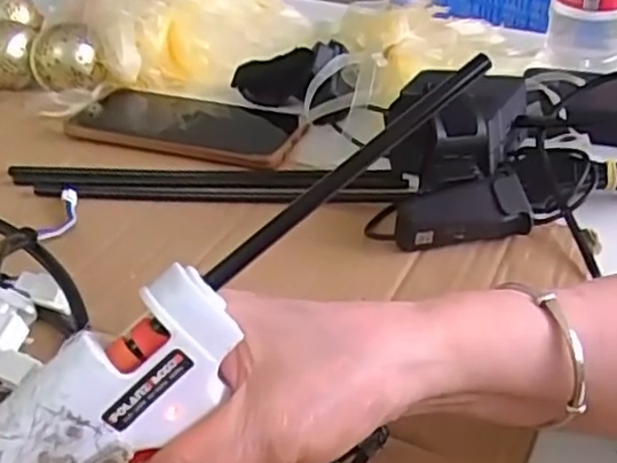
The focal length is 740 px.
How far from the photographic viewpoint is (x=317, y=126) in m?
0.557

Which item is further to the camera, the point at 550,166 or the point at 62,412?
the point at 550,166

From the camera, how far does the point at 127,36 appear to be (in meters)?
0.617

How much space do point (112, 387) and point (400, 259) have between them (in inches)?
9.58

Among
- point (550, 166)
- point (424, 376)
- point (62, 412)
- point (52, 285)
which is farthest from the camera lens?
point (550, 166)

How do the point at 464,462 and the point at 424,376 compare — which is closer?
the point at 424,376

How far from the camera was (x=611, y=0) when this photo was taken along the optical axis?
22.18 inches

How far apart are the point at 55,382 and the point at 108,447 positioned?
1.02 inches

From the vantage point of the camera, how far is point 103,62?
2.014 ft

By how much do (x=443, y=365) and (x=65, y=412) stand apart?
12.3cm

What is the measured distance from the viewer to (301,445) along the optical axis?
0.746 feet

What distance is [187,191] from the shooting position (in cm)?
49.7

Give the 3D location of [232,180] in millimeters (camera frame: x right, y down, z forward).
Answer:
(-50, -34, 500)

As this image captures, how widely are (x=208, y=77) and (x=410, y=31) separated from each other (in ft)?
0.580

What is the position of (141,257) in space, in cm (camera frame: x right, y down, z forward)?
(-9.9, 1.6, 44.8)

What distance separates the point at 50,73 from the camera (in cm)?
61.5

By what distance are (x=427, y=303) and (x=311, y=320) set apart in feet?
0.162

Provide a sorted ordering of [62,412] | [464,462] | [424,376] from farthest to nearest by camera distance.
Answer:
[464,462] → [424,376] → [62,412]

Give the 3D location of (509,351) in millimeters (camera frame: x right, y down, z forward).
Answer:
(74, 44, 267)

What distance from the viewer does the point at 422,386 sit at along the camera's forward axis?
0.822 feet

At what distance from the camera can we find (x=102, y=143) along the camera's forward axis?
21.65 inches

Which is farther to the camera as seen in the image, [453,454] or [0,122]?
[0,122]

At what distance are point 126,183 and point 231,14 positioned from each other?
0.242m
